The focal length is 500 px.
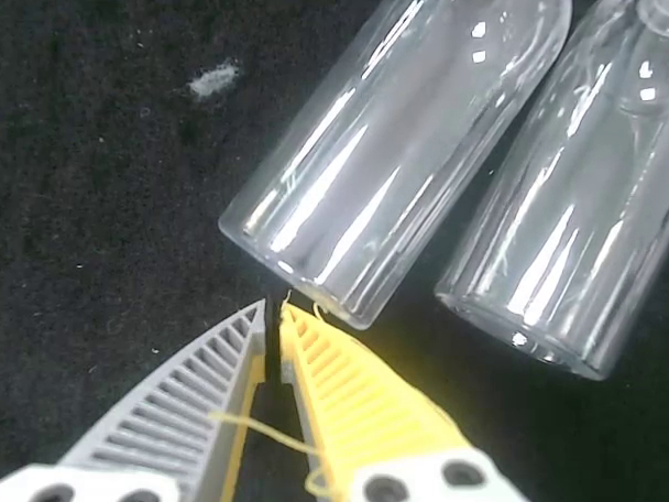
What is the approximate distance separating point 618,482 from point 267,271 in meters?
0.111

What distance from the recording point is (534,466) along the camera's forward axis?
13.7 cm

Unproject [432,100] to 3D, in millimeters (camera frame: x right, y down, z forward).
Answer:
(25, -38, 129)

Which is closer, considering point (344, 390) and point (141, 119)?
point (344, 390)

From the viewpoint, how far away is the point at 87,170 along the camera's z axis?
0.136 m

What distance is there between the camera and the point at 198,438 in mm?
87

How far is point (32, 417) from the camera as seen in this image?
0.131 m

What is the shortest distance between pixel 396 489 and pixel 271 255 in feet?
0.219

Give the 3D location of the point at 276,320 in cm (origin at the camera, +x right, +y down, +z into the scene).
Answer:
(-1.5, 1.9, 13.4)

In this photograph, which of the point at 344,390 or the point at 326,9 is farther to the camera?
the point at 326,9

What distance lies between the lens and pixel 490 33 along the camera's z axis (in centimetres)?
13.0

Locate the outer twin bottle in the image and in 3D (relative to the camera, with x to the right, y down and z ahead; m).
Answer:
[391,151], at (0.014, -0.025, 0.127)

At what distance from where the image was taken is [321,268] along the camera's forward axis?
0.126 metres

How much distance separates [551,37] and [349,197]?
0.068m

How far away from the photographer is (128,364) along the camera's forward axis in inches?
5.25

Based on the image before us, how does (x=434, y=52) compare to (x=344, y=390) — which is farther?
(x=434, y=52)

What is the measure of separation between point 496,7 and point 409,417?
105 mm

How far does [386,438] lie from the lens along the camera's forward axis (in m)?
0.090

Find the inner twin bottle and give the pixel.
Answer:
(567, 196)
